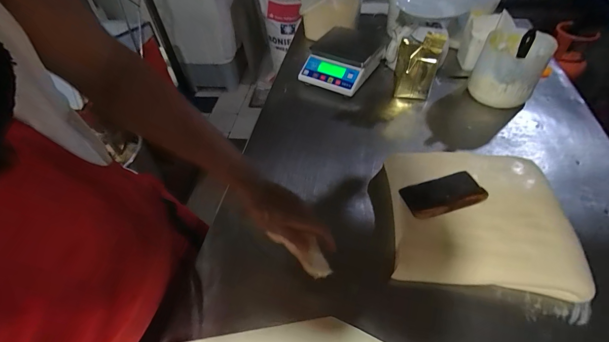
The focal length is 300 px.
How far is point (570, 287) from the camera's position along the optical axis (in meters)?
0.470

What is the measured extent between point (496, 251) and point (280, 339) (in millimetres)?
379

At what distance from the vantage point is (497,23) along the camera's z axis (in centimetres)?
90.9

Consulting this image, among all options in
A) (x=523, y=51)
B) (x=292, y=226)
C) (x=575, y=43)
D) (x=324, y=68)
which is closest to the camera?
(x=292, y=226)

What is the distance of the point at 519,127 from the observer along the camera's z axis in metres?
0.756

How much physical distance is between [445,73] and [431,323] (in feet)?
2.541

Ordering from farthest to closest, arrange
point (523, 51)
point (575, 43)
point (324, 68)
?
point (575, 43) → point (324, 68) → point (523, 51)

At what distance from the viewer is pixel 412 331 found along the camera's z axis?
46.0 cm

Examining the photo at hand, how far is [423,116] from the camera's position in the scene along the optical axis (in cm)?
80.8

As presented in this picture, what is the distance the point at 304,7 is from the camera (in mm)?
1047

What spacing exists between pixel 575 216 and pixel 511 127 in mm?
261

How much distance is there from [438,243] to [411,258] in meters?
0.055

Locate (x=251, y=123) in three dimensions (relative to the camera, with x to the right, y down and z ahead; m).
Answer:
(-0.359, -0.321, 2.055)

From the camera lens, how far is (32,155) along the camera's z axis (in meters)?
0.217

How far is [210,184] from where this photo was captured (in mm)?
599

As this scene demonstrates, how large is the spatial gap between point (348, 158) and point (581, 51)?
1.877 m

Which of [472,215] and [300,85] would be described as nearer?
[472,215]

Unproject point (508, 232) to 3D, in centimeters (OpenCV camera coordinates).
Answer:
(35.0, 10.6, 51.3)

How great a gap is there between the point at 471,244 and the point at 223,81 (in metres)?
1.936

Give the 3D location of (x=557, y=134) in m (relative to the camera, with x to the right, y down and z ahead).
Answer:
(0.618, -0.088, 0.731)

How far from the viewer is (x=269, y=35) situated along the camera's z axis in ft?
6.843

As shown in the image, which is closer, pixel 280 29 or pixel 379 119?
pixel 379 119

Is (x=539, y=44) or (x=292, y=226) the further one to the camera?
(x=539, y=44)
